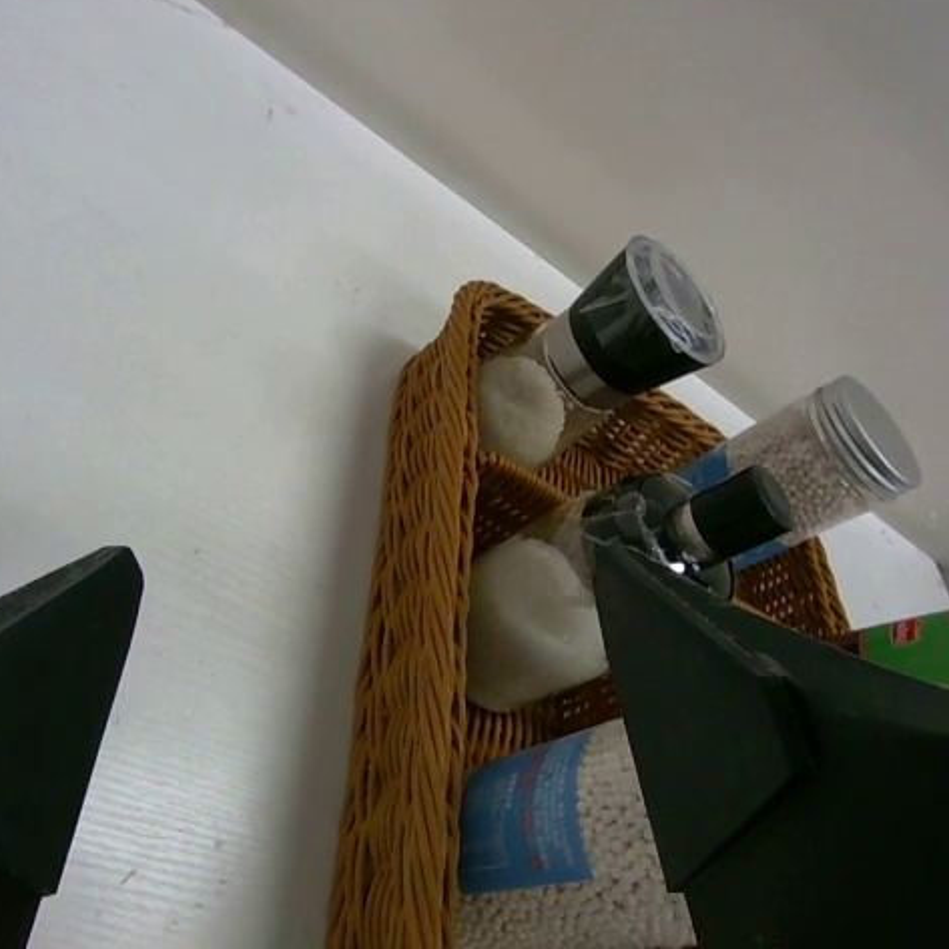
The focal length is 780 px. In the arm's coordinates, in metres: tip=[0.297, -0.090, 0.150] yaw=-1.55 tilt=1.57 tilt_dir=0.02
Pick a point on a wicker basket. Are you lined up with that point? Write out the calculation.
Wicker basket: at (458, 498)
Spot straight below the gripper: (101, 766)
Gap right in the picture ≈ 0.088 m
Gap up in the picture ≈ 0.100 m
Picture right, in the arm's axes = (cos(yaw), sin(yaw)) = (cos(-1.55), sin(-1.55)) = (0.021, -1.000)
Picture up, in the arm's axes = (-sin(yaw), cos(yaw)) = (1.000, 0.021)
Move = gap right · picture right + gap up · picture up = 0.088 · (0.021, -1.000) + 0.100 · (1.000, 0.021) = (0.102, -0.086) m
New position = tip + move = (0.297, -0.090) + (0.102, -0.086) = (0.399, -0.176) m
Length of the move = √(0.102² + (-0.086)²) = 0.133 m
Lined up (within 0.02 m)? 0.133 ≥ 0.02, so no
